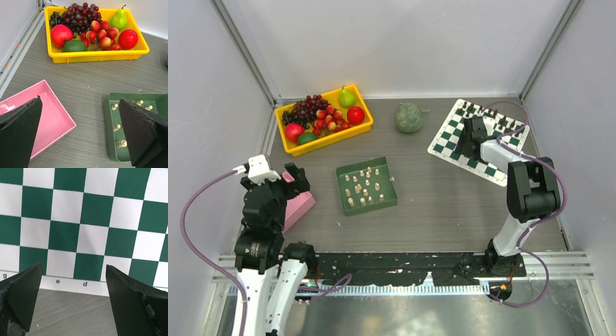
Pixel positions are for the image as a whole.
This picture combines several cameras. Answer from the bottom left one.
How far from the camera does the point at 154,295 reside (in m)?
0.070

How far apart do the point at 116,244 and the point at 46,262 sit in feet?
0.315

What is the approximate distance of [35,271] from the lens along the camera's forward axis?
127mm

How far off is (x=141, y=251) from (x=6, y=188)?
0.620 feet

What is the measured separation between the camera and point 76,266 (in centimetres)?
18.4

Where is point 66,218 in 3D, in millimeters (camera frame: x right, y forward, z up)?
(-21, 171, 42)

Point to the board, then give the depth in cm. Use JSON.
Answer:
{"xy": [68, 234], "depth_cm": 17.5}

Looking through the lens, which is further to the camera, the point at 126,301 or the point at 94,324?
the point at 94,324

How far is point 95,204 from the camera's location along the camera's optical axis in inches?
6.69

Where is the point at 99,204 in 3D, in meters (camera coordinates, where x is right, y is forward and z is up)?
(0.020, 0.170, 0.058)

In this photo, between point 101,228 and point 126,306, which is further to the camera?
point 101,228

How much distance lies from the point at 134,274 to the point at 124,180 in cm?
12.1

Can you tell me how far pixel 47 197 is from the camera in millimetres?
165

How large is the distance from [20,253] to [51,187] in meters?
0.092

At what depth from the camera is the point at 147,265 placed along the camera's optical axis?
18.9cm

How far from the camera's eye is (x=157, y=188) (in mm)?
171

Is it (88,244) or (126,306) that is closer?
(126,306)

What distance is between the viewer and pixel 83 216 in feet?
0.563
